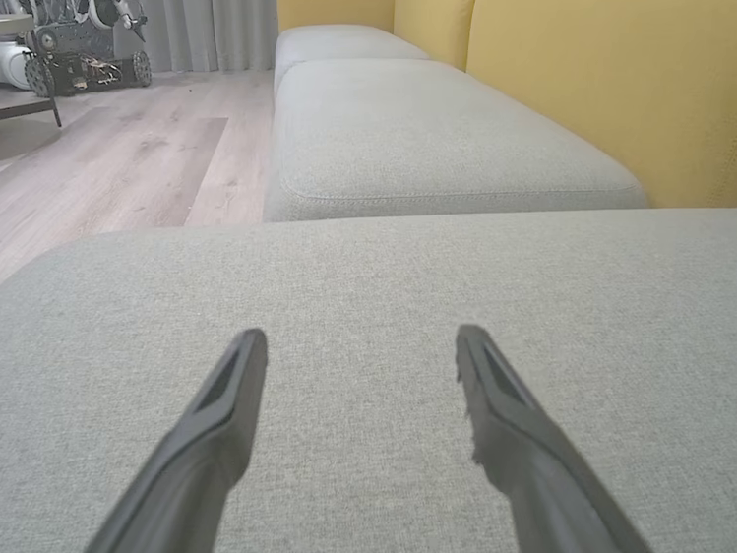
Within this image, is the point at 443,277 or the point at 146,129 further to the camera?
the point at 146,129

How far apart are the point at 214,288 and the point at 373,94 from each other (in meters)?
0.772

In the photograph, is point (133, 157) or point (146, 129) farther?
point (146, 129)

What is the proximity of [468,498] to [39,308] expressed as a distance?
1.099ft

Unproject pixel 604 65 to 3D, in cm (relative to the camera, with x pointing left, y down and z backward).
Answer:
(-41.9, -37.5, -87.0)

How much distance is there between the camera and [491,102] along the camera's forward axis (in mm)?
999

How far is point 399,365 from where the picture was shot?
29.0cm

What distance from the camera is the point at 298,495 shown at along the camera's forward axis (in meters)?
0.219

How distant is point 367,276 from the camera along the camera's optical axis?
376mm

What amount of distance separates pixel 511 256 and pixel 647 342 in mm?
130

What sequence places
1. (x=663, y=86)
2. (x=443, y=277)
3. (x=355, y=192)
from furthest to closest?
(x=663, y=86) > (x=355, y=192) > (x=443, y=277)

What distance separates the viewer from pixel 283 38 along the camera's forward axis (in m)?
2.316

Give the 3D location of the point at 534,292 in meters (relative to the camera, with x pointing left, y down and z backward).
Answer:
(-0.122, 0.012, -0.354)

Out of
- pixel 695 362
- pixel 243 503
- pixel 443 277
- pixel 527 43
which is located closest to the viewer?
pixel 243 503

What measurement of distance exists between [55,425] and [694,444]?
0.341m

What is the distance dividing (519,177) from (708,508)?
529 mm

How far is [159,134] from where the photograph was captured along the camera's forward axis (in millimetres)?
2072

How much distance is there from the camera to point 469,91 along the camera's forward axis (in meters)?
1.083

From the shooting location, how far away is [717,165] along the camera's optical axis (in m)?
0.661

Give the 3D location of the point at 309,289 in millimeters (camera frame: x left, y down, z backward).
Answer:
(44, 10, -362)

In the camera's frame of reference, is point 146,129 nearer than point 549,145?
No

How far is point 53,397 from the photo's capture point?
0.272 metres
